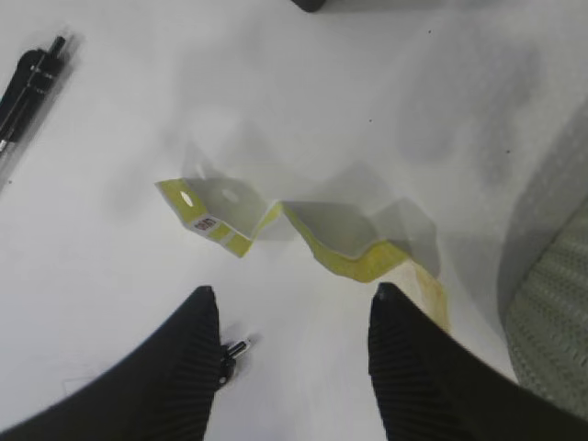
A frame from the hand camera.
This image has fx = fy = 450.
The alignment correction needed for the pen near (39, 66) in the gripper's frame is 105 mm to the left and 46 mm up.
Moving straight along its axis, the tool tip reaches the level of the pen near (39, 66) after 104 mm.
